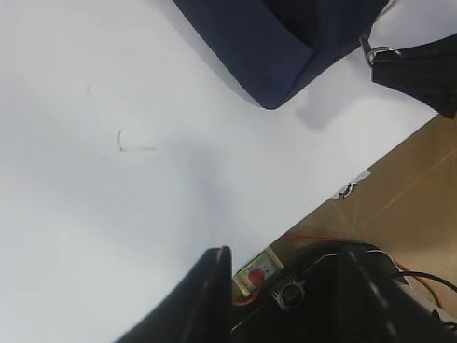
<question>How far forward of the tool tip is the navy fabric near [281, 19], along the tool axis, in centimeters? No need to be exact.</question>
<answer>25</answer>
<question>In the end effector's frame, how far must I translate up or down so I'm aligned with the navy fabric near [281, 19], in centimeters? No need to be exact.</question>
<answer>up: 5</answer>
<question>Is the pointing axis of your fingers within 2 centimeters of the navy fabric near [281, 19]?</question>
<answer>no</answer>
